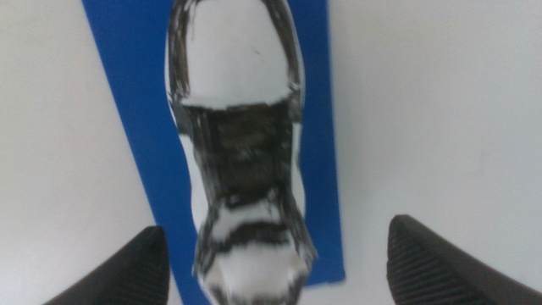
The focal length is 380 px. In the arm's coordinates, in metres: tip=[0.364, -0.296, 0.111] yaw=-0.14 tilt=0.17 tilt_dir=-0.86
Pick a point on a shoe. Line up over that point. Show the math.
Shoe: pixel (241, 152)
Spot straight below the gripper: (281, 225)
Offset right in the image ≈ -0.011 m
Offset up in the image ≈ 0.023 m
Image right, in the arm's axes = (cos(yaw), sin(yaw)) = (cos(-0.14), sin(-0.14)) = (0.990, -0.140)
Image up, in the arm's axes = (-sin(yaw), cos(yaw)) = (0.140, 0.990)
Move = offset right · image right + offset up · image up = -0.011 · (0.990, -0.140) + 0.023 · (0.140, 0.990) = (-0.008, 0.024) m
Target = tip + move = (0.364, -0.296) + (-0.008, 0.024) = (0.356, -0.272) m
Length of the move = √((-0.008)² + 0.024²) = 0.025 m
Lined up to begin with (within 0.02 m)? 0.025 ≥ 0.02, so no
